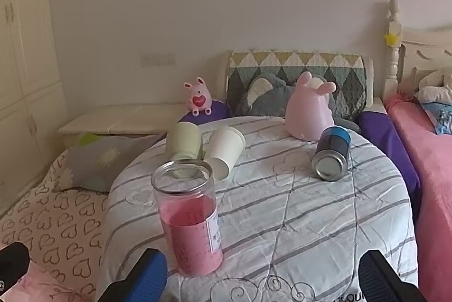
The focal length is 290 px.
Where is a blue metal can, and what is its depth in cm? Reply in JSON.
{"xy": [334, 146], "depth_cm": 50.3}
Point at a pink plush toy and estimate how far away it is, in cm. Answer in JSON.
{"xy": [307, 112], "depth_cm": 62.6}
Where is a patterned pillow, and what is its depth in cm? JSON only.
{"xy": [450, 120], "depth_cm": 102.3}
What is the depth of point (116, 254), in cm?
40.2
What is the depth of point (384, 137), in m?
0.974
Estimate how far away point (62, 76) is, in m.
1.764
